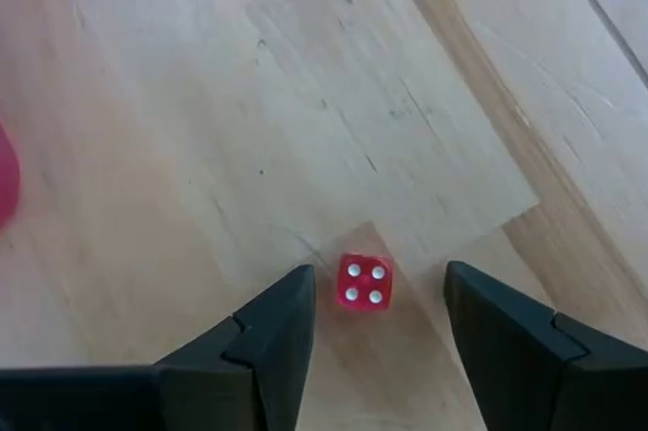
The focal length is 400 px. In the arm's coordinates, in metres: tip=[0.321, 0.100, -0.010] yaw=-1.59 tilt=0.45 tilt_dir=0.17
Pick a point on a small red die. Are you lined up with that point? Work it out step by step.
Small red die: at (365, 279)
Where the gripper would land: (388, 286)
Gap right in the picture ≈ -0.006 m
Gap up in the picture ≈ 0.002 m
Picture right, in the arm's axes = (cos(yaw), sin(yaw)) = (cos(-1.59), sin(-1.59)) = (-0.019, -1.000)
Picture up, in the arm's axes = (-sin(yaw), cos(yaw)) = (1.000, -0.019)
Move = gap right · picture right + gap up · picture up = -0.006 · (-0.019, -1.000) + 0.002 · (1.000, -0.019) = (0.002, 0.006) m
New position = tip + move = (0.321, 0.100) + (0.002, 0.006) = (0.323, 0.106) m
Length of the move = √(0.002² + 0.006²) = 0.006 m
Lined up (within 0.02 m)? 0.006 < 0.02, so yes
